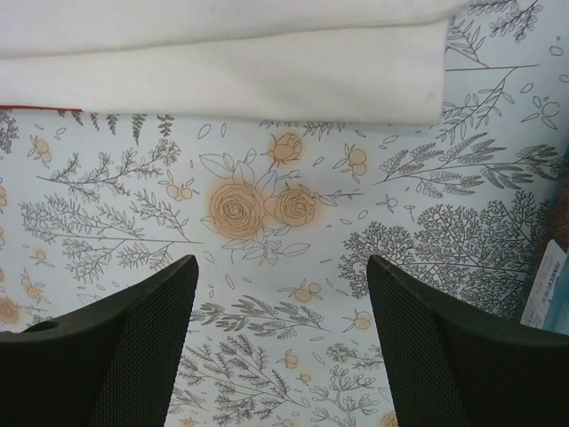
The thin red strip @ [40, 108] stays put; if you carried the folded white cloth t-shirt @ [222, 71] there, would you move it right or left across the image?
Left.

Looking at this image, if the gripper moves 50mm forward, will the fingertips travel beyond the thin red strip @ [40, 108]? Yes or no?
No.

